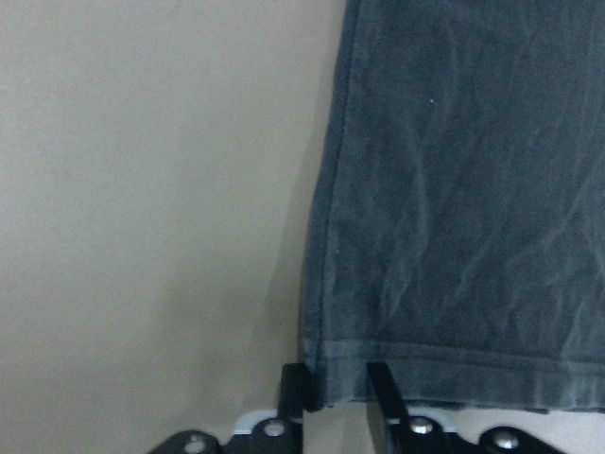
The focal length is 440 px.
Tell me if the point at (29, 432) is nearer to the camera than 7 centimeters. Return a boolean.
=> False
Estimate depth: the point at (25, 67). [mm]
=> 129 millimeters.
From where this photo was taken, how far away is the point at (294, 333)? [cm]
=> 15.8 centimeters.
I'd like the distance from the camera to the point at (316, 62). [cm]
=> 16.1 centimeters.
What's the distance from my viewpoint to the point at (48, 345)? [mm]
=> 131 millimeters.
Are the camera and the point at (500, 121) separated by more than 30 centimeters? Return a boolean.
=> False
